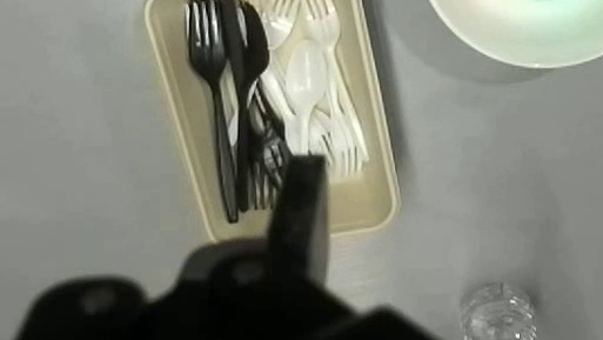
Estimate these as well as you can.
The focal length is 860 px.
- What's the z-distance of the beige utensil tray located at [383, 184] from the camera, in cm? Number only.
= 68.1
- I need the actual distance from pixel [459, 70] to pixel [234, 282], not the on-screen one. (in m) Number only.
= 0.565
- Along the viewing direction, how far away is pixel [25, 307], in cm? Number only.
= 79.9
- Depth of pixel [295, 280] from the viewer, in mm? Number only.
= 116
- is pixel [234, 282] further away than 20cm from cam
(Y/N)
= N
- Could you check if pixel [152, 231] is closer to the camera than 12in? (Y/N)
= N
